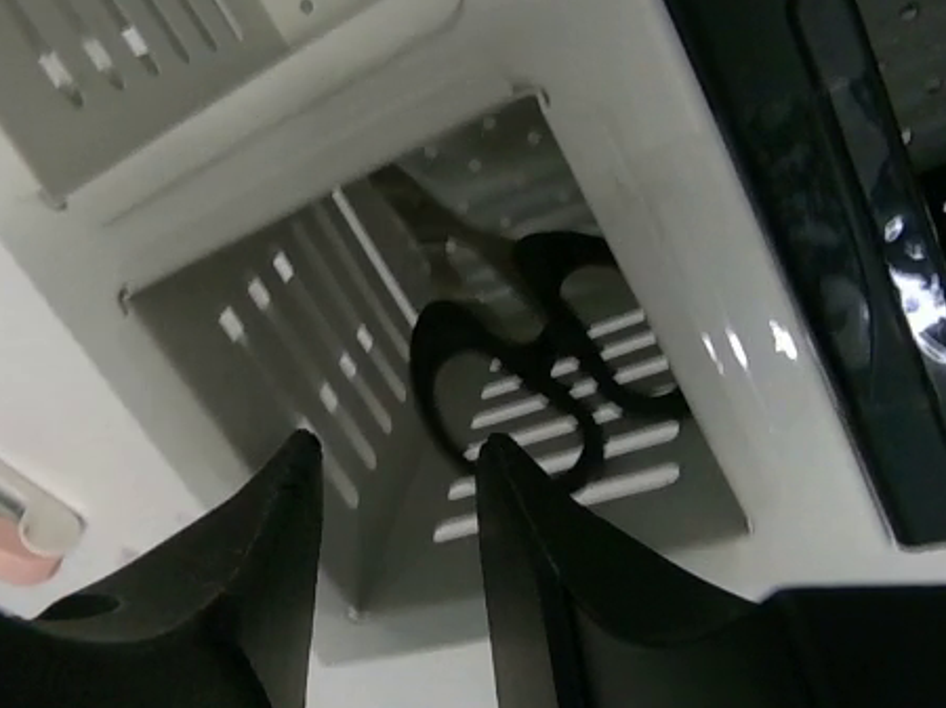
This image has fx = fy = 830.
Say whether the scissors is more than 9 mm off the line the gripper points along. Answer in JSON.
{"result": true}
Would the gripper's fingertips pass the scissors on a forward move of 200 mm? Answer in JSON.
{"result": true}
